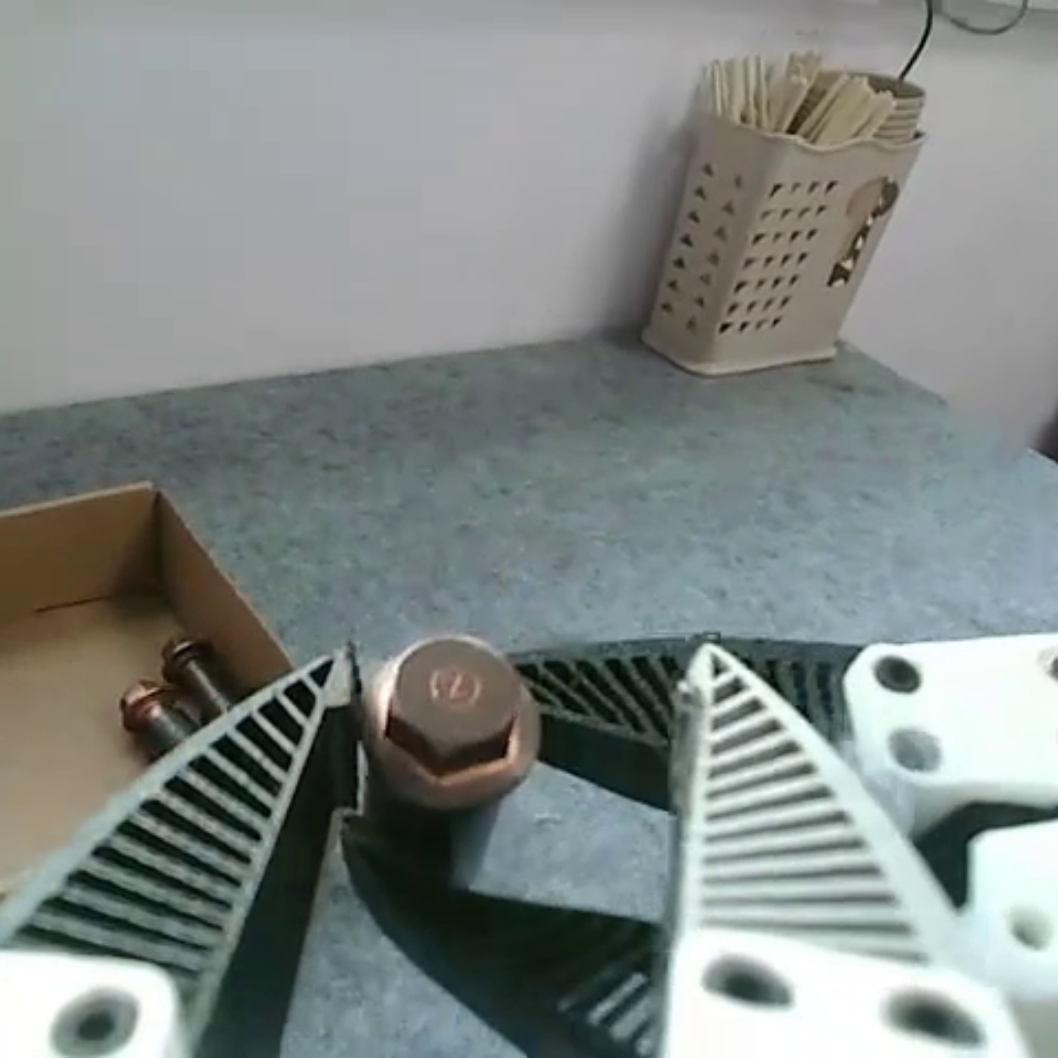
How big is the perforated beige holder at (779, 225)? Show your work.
Physical span ~ 15.5 cm
Edge pixels: (749, 369), (807, 143)
Apparent span = sqrt((807 - 749)**2 + (369 - 143)**2) = 233 px
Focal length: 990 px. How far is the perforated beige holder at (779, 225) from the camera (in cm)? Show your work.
Depth = focal length * physical span / apparent span = 990 * 15.5 / 233 = 65.9 cm
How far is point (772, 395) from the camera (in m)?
0.673
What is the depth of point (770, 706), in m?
0.107
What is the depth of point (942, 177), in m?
0.800
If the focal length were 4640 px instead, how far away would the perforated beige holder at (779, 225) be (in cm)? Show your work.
Depth = focal length * physical span / apparent span = 4640 * 15.5 / 233 = 308.7 cm
